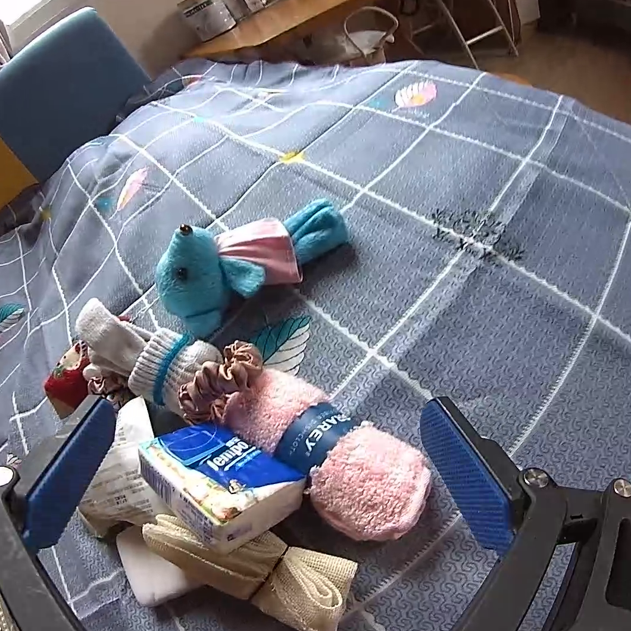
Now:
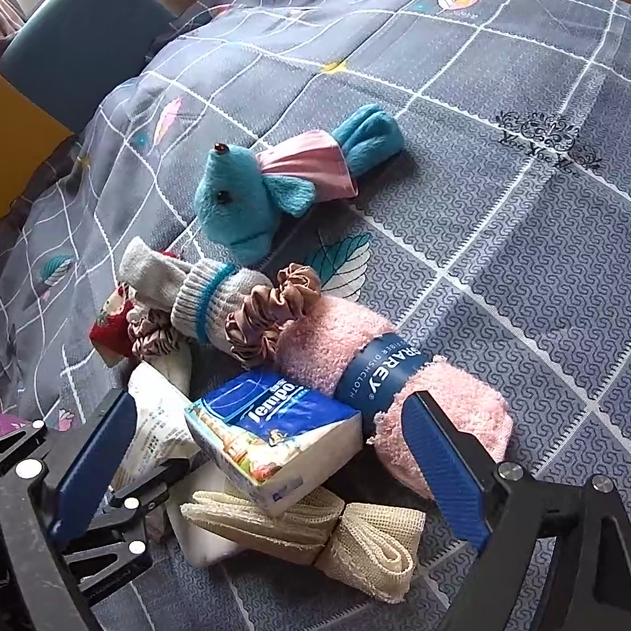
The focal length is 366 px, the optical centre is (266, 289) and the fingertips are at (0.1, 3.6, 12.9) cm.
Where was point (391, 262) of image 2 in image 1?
[327, 342]
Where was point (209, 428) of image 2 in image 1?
[167, 467]
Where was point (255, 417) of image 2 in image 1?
[214, 466]
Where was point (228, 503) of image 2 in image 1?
[185, 531]
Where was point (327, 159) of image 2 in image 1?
[277, 247]
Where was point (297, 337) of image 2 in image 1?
[242, 404]
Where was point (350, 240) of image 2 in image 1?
[292, 321]
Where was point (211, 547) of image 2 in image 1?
[159, 586]
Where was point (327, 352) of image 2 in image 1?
[269, 417]
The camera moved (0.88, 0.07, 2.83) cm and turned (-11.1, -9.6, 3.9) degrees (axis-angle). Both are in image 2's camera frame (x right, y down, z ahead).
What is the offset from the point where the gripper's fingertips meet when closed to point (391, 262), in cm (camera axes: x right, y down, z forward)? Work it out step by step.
Same point in image 1: (327, 342)
Lens distortion: small
Without the rotation = (327, 342) rotated by (11.1, 9.6, -3.9) degrees = (393, 265)
Disparity in y = 265 - 262 = 3 px, too small to triangulate
Depth: about 20.0 cm
Right of the camera: about 7.1 cm
Down from the camera: about -1.6 cm
Offset = (right, down, depth) - fingertips = (7.1, -1.6, 20.0) - (0.1, 3.6, 12.9) = (7.0, -5.2, 7.1) cm
Between the fingers? no
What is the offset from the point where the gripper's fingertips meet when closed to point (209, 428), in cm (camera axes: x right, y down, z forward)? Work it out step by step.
Same point in image 1: (167, 467)
Lens distortion: too large to triangulate
Depth: about 15.0 cm
Right of the camera: about -2.5 cm
Down from the camera: about 6.0 cm
Offset = (right, down, depth) - fingertips = (-2.5, 6.0, 15.0) - (0.1, 3.6, 12.9) = (-2.6, 2.4, 2.1) cm
Between the fingers? no
